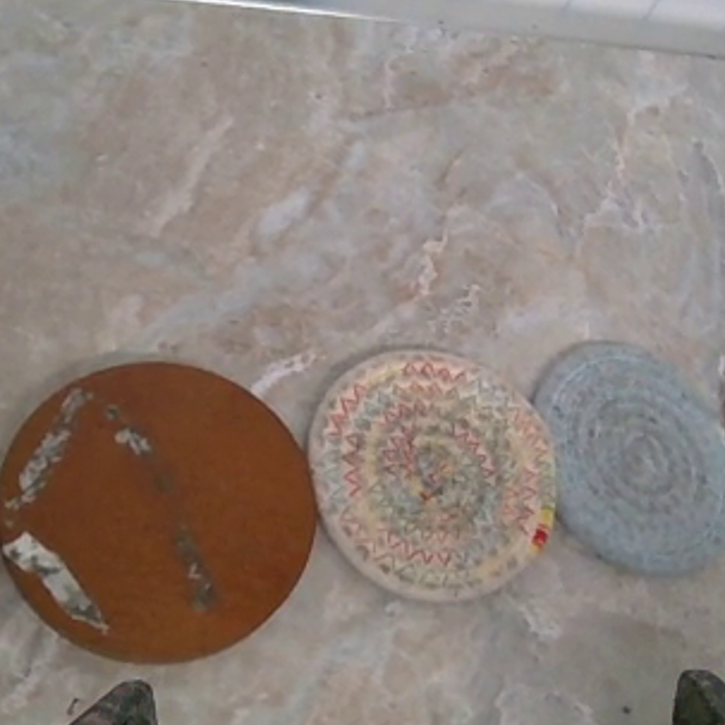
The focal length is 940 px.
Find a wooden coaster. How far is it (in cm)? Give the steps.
Location: (156, 513)
Opposite edges: (0, 540), (309, 484)
Span in the image = √((309 − 0)² + (540 − 484)²) = 314 px
Actual span ≈ 10.7 cm
Distance = focal length × actual span / span in the image = 940 × 10.7 / 314 = 32.0 cm
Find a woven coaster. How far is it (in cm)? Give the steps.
Location: (647, 460)
Opposite edges: (614, 342), (665, 576)
Span in the image = √((665 − 614)² + (576 − 342)²) = 239 px
Actual span ≈ 11.1 cm
Distance = focal length × actual span / span in the image = 940 × 11.1 / 239 = 43.7 cm
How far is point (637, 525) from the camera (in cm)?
39.9
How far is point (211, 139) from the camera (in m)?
0.42
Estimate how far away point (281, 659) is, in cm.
33.0
